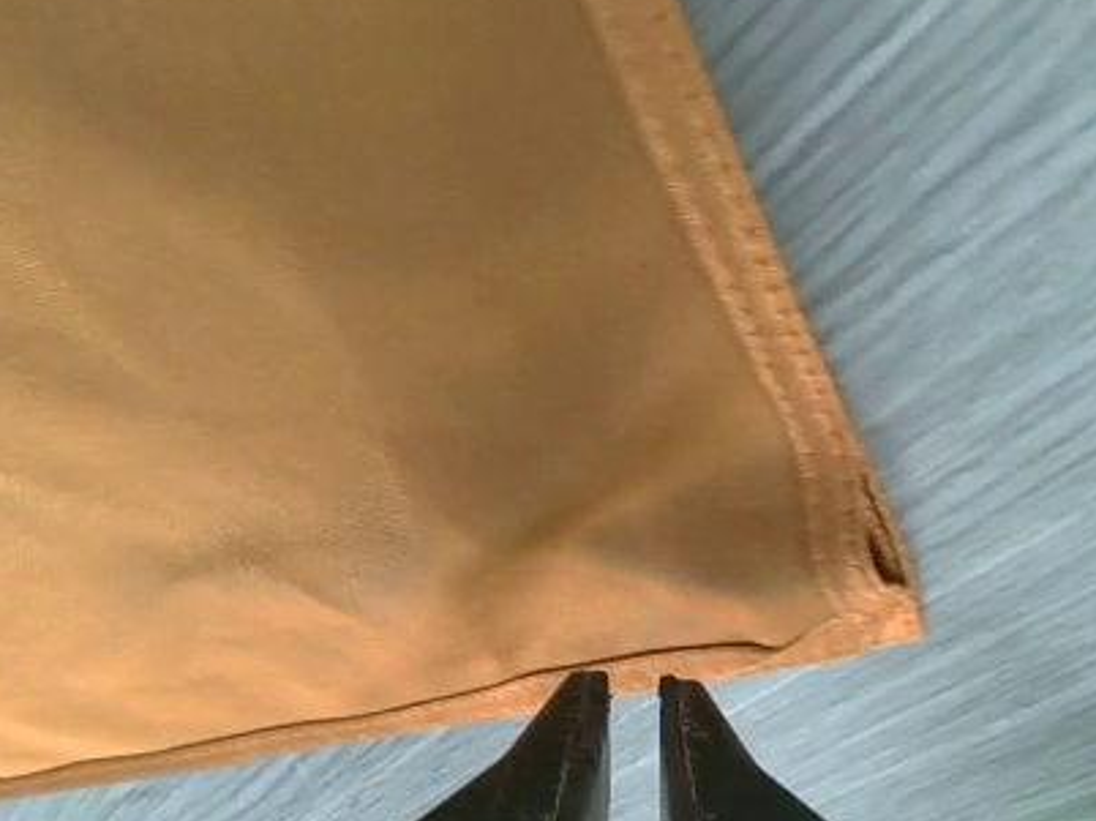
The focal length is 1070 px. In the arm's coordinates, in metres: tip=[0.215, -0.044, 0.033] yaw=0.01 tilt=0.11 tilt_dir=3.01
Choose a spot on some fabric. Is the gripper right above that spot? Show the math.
Fabric: at (298, 353)
Going straight down, the gripper lands at: (649, 569)
Error right in the image ≈ -0.047 m
Error up in the image ≈ 0.037 m
Image right, in the arm's axes = (cos(yaw), sin(yaw)) = (cos(0.01), sin(0.01)) = (1.000, 0.010)
Image up, in the arm's axes = (-sin(yaw), cos(yaw)) = (-0.010, 1.000)
Move = error right × image right + error up × image up = -0.047 × (1.000, 0.010) + 0.037 × (-0.010, 1.000) = (-0.047, 0.037) m
Goal = tip + move = (0.215, -0.044) + (-0.047, 0.037) = (0.168, -0.007) m
Distance to move = √((-0.047)² + 0.037²) = 0.060 m
Lined up (within 0.02 m)? 0.060 ≥ 0.02, so no
